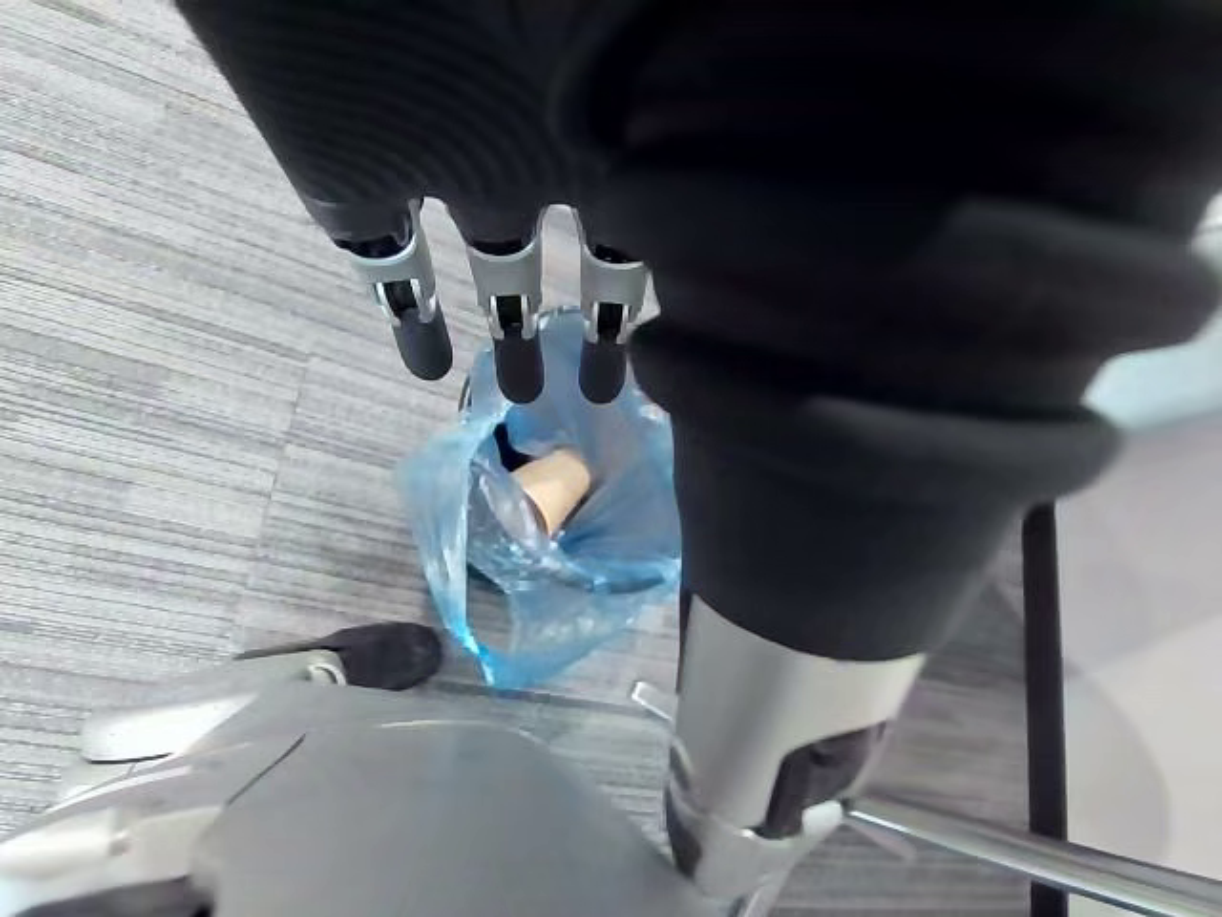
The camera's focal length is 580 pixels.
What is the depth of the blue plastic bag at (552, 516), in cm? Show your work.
Actual size ≈ 20.6 cm
Edges: (469, 380), (622, 630)
Size in pixels = √((622 - 469)² + (630 - 380)²) = 293 px
Depth = focal length · actual size / size in pixels = 580 · 20.6 / 293 = 40.8 cm
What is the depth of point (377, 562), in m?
0.57
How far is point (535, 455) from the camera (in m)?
0.61
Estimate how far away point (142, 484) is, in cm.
50.8
